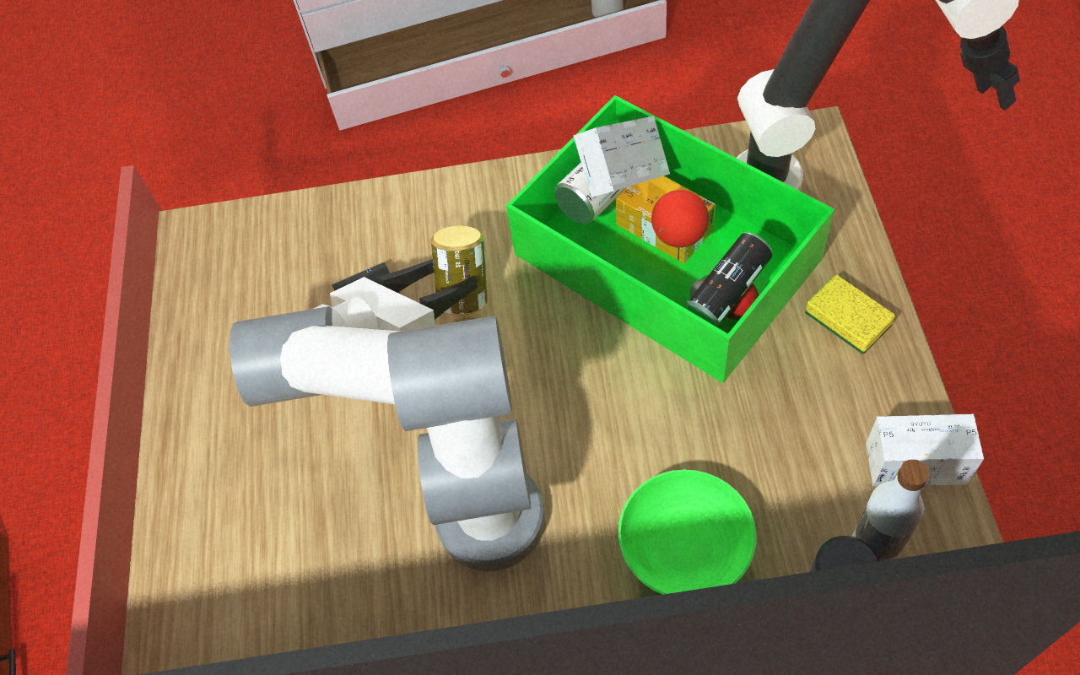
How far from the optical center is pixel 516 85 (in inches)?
105.26

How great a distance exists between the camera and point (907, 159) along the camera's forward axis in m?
2.45

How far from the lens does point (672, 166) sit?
1.63 m

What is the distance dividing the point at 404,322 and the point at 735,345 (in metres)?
0.44

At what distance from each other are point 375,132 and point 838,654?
1.87 m

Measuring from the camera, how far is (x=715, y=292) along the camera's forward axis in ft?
4.60

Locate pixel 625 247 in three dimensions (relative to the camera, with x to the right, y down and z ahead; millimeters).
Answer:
(130, -137, 1595)

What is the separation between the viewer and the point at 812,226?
1505 millimetres

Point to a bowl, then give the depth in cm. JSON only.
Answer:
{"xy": [687, 532], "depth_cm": 135.2}

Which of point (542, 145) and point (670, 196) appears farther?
point (542, 145)

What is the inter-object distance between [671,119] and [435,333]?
1.60 m

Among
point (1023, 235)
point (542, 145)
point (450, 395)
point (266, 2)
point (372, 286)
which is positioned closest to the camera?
point (450, 395)

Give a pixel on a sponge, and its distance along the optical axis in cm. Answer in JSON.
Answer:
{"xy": [850, 314], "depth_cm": 147.1}

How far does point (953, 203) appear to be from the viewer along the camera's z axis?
236.9 cm

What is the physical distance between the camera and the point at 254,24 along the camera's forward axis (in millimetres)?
2876

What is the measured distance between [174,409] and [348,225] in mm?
389

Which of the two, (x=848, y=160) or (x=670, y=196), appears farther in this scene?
(x=848, y=160)

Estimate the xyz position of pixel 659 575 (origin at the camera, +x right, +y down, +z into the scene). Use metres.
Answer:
(0.150, 0.299, 1.319)

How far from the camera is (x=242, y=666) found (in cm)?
95.3
